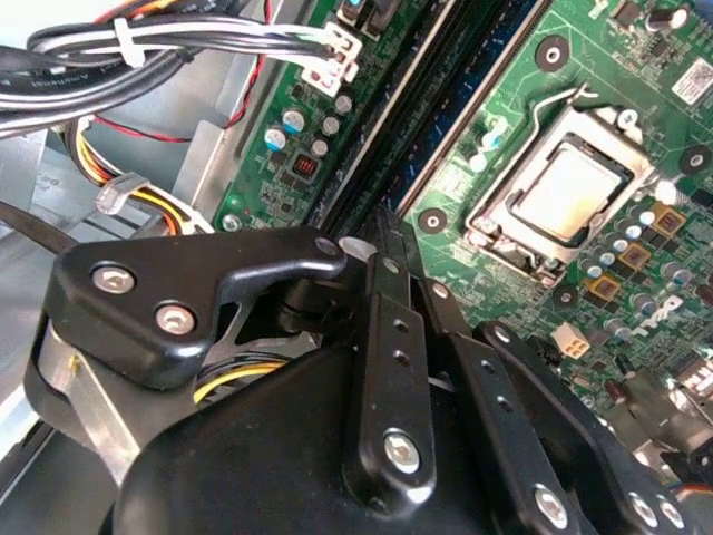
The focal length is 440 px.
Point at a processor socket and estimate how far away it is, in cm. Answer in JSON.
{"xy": [577, 172], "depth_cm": 17.3}
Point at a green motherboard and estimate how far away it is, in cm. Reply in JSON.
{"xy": [635, 290], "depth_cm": 20.7}
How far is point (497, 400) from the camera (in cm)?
8.3
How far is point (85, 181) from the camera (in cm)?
17.6
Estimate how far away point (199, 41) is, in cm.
11.0
